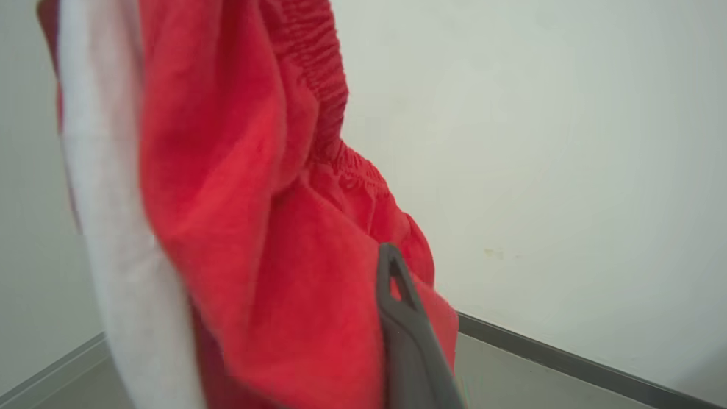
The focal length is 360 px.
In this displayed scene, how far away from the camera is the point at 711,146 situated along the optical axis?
352 mm

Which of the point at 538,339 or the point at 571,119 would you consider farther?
the point at 538,339

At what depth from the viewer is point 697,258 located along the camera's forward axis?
0.393 meters

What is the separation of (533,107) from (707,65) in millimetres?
174

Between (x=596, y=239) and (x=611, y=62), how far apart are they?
0.220m

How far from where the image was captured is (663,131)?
14.82 inches

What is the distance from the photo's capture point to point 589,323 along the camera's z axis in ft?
1.686

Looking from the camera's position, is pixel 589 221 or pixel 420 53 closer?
pixel 589 221

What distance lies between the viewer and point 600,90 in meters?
0.404

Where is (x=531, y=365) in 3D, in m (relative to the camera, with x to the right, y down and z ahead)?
(0.302, 0.289, 0.604)

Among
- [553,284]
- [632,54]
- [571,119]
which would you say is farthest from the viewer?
[553,284]

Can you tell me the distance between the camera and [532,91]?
0.453 meters

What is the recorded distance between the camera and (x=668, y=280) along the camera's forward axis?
1.384ft

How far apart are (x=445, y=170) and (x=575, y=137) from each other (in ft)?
0.642

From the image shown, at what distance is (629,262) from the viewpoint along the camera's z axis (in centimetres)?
44.5

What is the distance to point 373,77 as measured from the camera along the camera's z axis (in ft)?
1.975

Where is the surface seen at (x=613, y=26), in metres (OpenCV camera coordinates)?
(0.263, -0.188, 0.375)

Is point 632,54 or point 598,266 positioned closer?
point 632,54

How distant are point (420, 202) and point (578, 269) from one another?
27.2 centimetres

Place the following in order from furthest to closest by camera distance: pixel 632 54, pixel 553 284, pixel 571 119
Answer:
1. pixel 553 284
2. pixel 571 119
3. pixel 632 54

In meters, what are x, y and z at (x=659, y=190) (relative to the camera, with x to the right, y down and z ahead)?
(0.346, -0.018, 0.397)

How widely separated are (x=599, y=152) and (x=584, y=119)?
4.5cm

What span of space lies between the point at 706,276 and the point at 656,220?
92 millimetres
